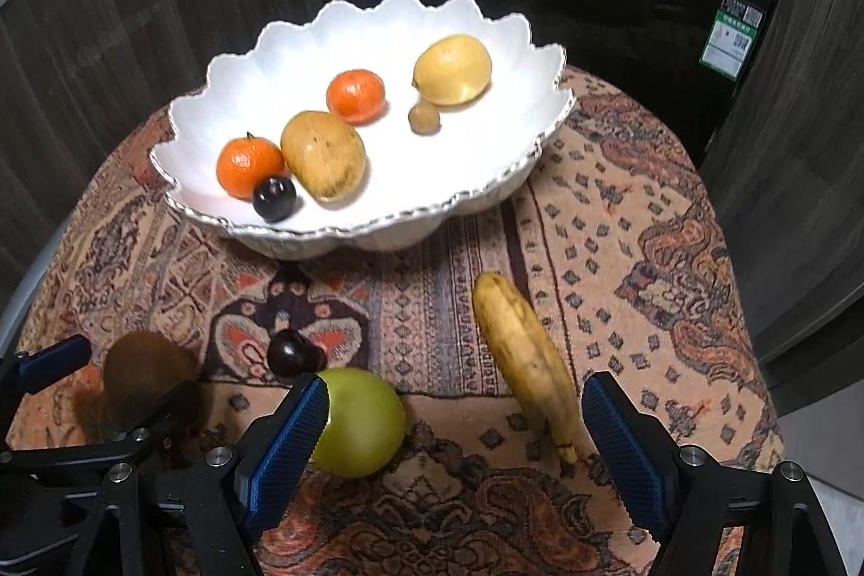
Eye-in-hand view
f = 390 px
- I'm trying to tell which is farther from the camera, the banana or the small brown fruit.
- It's the small brown fruit.
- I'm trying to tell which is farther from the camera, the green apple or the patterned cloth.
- It's the patterned cloth.
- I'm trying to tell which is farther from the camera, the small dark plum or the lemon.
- It's the lemon.
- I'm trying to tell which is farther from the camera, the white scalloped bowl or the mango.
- It's the white scalloped bowl.
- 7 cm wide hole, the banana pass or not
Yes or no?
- Yes.
